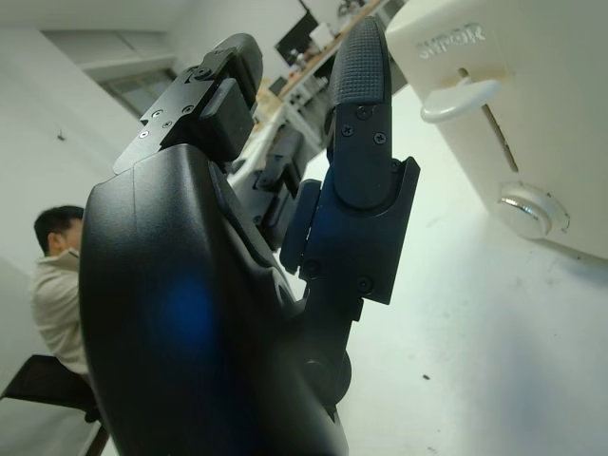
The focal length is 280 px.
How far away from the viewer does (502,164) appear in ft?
0.458

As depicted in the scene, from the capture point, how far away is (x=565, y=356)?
0.130 m

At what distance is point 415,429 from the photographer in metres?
0.157

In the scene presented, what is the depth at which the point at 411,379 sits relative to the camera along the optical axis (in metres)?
0.177

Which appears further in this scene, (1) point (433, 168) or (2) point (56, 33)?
(2) point (56, 33)

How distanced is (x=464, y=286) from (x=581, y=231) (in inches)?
3.01

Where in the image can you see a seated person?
[57, 275]

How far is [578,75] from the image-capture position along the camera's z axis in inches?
3.33

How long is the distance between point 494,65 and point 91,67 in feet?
11.096

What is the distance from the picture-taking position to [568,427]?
0.371 feet

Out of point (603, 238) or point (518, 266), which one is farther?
point (518, 266)

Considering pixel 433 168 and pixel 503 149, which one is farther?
pixel 433 168

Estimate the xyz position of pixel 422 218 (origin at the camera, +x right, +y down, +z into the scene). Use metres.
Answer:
(0.117, -0.001, 0.264)

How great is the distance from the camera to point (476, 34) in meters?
0.100

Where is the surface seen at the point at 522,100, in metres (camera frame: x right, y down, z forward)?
(0.085, -0.045, 0.105)

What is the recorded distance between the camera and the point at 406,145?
380 millimetres

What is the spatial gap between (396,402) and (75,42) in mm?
3629

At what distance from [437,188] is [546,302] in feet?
0.480
